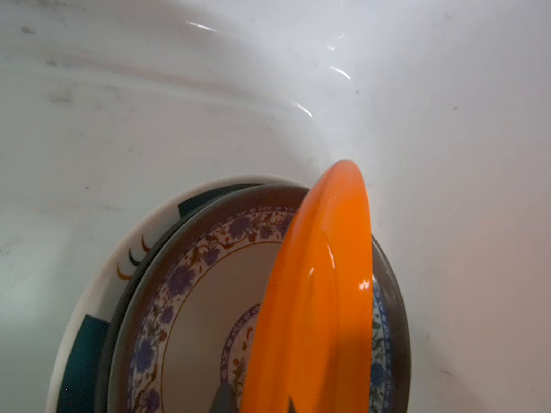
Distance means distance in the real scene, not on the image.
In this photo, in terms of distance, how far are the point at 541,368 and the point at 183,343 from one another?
0.539 ft

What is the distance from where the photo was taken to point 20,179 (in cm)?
13.4

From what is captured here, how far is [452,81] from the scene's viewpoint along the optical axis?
0.203m

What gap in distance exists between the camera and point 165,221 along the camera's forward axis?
0.472 feet

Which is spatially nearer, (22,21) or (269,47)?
(22,21)

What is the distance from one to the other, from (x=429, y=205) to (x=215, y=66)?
0.471 ft

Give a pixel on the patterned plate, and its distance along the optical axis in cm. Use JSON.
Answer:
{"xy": [192, 327], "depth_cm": 14.7}

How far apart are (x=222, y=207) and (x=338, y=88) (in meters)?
0.126

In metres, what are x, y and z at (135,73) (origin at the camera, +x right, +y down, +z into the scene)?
(-0.066, -0.058, 0.162)

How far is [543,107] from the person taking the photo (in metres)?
0.172

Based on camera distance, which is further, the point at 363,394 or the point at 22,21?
the point at 363,394

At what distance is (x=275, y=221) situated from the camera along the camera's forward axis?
0.162m

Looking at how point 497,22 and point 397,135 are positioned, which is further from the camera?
point 397,135

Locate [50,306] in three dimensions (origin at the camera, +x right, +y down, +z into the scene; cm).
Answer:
(-8.9, 3.6, 13.5)

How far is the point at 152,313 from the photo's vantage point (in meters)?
0.135

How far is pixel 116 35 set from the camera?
0.157 m

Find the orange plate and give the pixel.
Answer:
(318,305)

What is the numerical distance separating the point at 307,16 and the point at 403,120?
0.085 meters

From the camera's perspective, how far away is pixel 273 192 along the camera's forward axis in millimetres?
158
